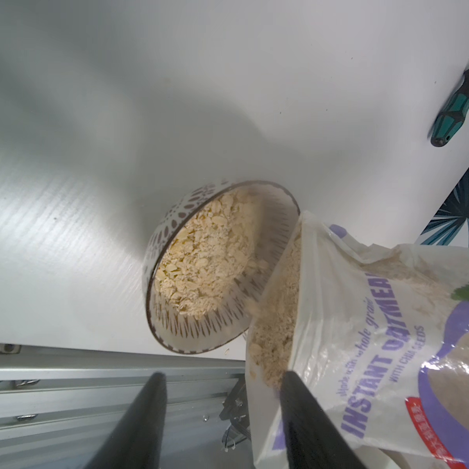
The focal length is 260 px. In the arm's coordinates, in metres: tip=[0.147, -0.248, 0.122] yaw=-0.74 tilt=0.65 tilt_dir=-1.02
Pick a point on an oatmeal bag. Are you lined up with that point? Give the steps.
Oatmeal bag: pixel (425, 339)
Spot straight below the gripper: (120, 232)
Offset right in the image ≈ 0.091 m
Offset up in the image ≈ -0.015 m
Image right, in the arm's axes = (cos(yaw), sin(yaw)) = (cos(-0.74), sin(-0.74)) = (0.738, -0.674)
Image up, in the arm's axes = (-sin(yaw), cos(yaw)) = (0.674, 0.738)
Move = offset right × image right + offset up × image up = 0.091 × (0.738, -0.674) + (-0.015) × (0.674, 0.738) = (0.057, -0.072) m
Target = tip + move = (0.147, -0.248) + (0.057, -0.072) = (0.204, -0.320) m
Distance to move = √(0.057² + (-0.072)²) = 0.092 m
Lined up (within 0.02 m)? 0.092 ≥ 0.02, so no
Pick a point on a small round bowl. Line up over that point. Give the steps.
Small round bowl: pixel (185, 334)
Spot straight below the gripper: (120, 232)
Offset right in the image ≈ 0.014 m
Offset up in the image ≈ -0.058 m
Image right, in the arm's axes = (cos(yaw), sin(yaw)) = (cos(-0.74), sin(-0.74)) = (0.738, -0.674)
Image up, in the arm's axes = (-sin(yaw), cos(yaw)) = (0.674, 0.738)
Move = offset right × image right + offset up × image up = 0.014 × (0.738, -0.674) + (-0.058) × (0.674, 0.738) = (-0.029, -0.052) m
Target = tip + move = (0.147, -0.248) + (-0.029, -0.052) = (0.118, -0.300) m
Distance to move = √((-0.029)² + (-0.052)²) = 0.060 m
Lined up to begin with (within 0.02 m)? 0.060 ≥ 0.02, so no
